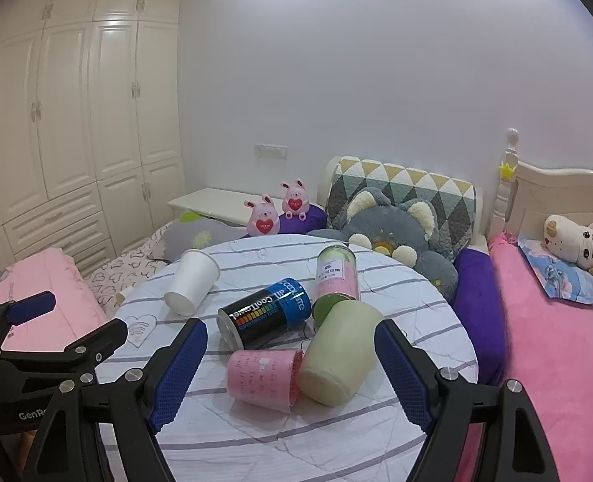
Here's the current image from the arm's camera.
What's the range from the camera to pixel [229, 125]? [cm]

155.8 centimetres

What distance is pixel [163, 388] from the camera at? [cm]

6.5 centimetres

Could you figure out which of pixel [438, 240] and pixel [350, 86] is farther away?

pixel [350, 86]

